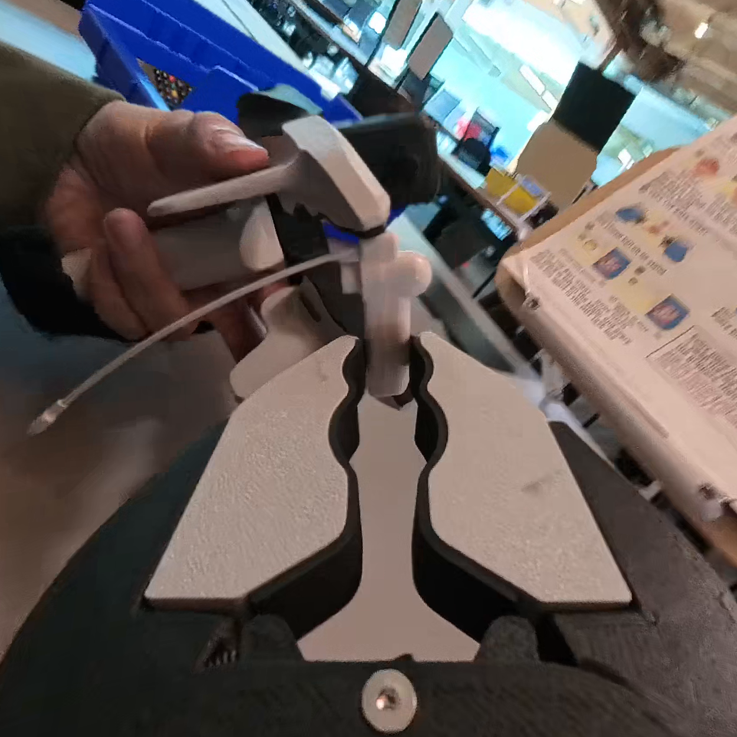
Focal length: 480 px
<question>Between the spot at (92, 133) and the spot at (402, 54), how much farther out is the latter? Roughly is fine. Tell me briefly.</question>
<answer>3.31 m, approximately.</answer>
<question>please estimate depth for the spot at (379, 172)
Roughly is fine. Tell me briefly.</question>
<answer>About 0.24 m.</answer>
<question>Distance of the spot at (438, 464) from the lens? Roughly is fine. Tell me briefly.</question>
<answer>Estimated at 0.08 m.</answer>
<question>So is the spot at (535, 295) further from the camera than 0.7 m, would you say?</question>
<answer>no</answer>
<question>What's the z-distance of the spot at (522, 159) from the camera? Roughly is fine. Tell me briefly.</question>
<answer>Roughly 2.02 m.</answer>
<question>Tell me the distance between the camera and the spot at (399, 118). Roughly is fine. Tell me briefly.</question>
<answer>0.23 m.</answer>
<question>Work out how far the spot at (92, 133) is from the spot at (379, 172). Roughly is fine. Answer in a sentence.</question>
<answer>It's about 0.13 m.</answer>
